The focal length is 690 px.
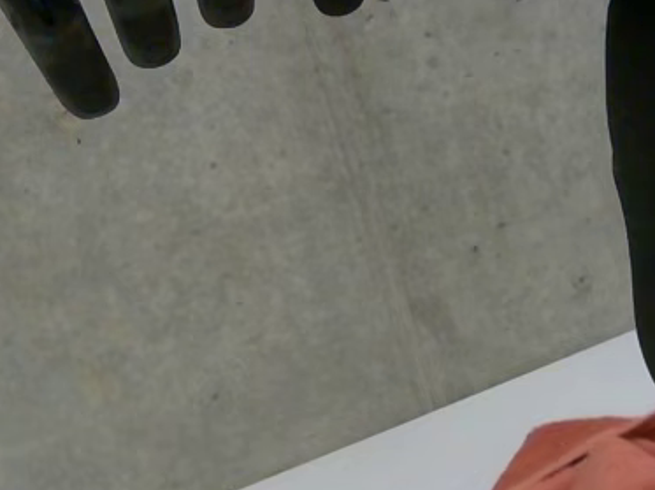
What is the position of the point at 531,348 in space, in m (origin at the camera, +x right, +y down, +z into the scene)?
(0.229, 0.117, 0.760)

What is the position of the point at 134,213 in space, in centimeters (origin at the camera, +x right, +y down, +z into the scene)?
(-18.3, -2.9, 66.8)

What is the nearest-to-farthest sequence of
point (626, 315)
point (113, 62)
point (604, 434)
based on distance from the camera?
1. point (604, 434)
2. point (113, 62)
3. point (626, 315)

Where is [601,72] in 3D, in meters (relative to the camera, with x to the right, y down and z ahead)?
(0.303, -0.190, 0.756)

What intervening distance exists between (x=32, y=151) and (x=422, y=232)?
1.260 ft

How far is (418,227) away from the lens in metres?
0.72

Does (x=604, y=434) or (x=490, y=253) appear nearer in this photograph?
(x=604, y=434)

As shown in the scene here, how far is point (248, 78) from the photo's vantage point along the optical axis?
2.234 ft

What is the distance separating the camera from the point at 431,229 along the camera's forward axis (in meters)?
0.73

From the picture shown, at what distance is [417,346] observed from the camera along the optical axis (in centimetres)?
73.3

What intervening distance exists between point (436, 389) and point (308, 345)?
0.497 feet

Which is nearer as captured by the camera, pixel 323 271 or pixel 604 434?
pixel 604 434

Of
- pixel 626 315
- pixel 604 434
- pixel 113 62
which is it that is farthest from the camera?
pixel 626 315

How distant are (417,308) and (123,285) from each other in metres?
0.30

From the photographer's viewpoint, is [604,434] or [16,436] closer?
[604,434]

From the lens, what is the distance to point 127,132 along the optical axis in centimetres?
66.2

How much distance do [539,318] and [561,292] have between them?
0.04 metres

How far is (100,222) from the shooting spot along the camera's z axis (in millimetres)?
662

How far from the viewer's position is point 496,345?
2.465 feet

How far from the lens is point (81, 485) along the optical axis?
67.4cm

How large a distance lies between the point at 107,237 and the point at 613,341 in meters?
0.56

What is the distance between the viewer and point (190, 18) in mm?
666

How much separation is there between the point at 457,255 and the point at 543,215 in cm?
10.9
